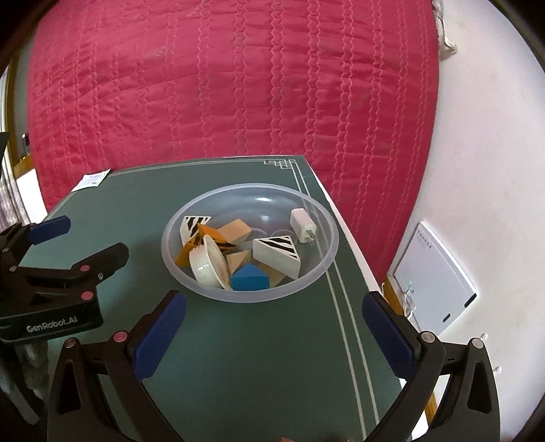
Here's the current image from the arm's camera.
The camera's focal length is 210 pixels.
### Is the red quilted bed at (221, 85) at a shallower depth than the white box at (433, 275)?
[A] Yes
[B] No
[A]

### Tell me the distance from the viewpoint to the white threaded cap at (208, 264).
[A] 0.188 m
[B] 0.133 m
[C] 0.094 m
[A]

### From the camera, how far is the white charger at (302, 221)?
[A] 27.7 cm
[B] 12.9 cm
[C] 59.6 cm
[A]

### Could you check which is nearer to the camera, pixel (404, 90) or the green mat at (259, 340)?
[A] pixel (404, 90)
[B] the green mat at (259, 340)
[B]

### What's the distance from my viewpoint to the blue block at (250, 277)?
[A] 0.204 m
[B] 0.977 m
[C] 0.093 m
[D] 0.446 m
[A]

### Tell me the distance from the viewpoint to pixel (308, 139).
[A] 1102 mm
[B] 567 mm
[B]

